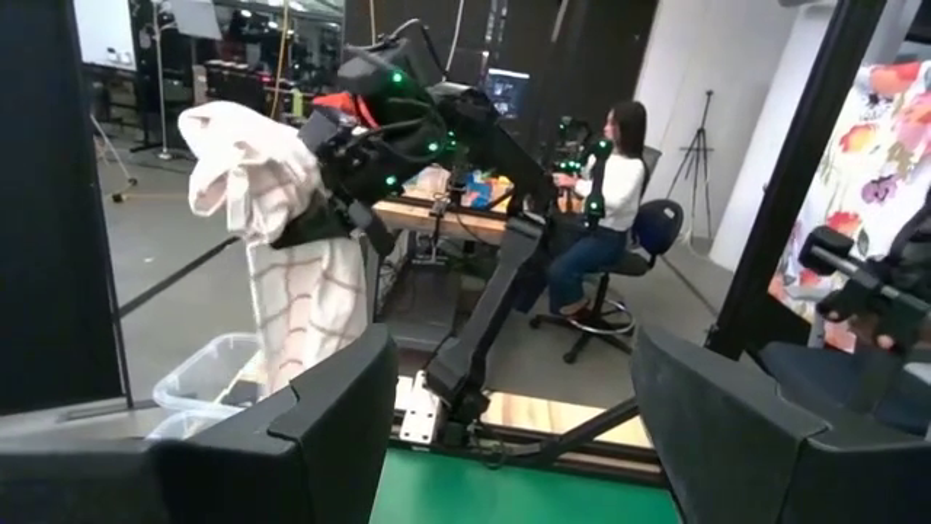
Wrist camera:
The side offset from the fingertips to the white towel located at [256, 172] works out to 20.6 cm left.
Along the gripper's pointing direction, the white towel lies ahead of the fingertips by 33.3 cm.
